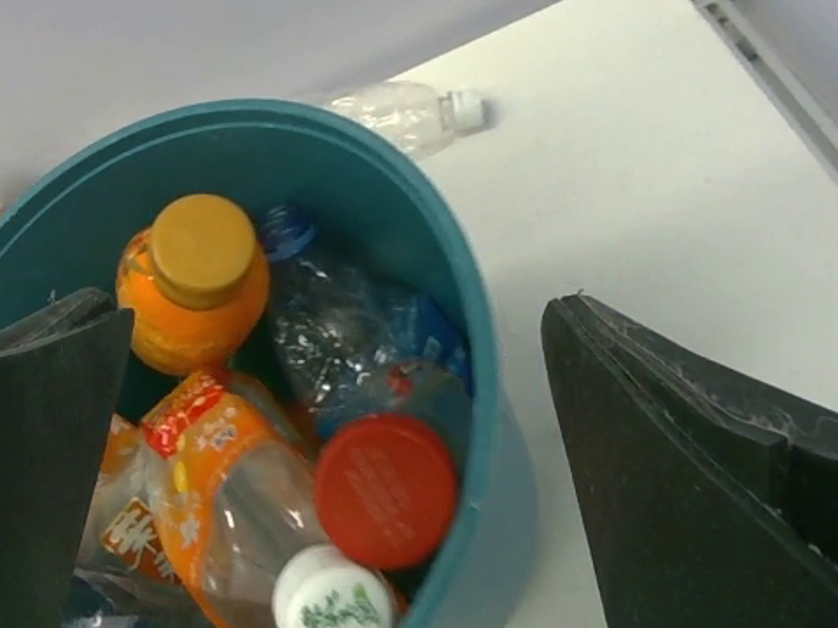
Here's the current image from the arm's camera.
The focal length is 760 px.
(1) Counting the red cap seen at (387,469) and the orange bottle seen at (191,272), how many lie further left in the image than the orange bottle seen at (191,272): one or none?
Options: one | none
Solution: none
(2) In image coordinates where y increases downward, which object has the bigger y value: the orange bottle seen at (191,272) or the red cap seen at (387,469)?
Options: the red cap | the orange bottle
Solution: the red cap
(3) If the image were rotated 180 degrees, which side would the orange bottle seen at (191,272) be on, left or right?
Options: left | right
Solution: right
